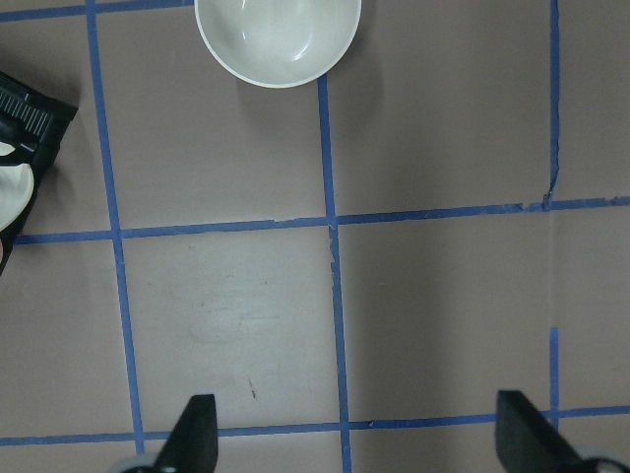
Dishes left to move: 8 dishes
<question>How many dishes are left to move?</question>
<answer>8 dishes</answer>
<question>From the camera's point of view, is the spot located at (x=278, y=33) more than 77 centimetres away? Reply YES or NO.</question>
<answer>NO.</answer>
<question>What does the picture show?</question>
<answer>A robot gripper's view of a flat surface marked with a grid, with a round white dish at the top and a black object at the left edge.</answer>
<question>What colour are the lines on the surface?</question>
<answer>Blue</answer>
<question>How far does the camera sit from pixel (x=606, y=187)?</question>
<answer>Approx. 48.9 centimetres.</answer>
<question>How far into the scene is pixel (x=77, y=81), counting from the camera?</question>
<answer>Approx. 48.7 centimetres.</answer>
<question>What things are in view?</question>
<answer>A round white dish, a black object with a white part, a surface with a grid of lines, and dark gripper fingers.</answer>
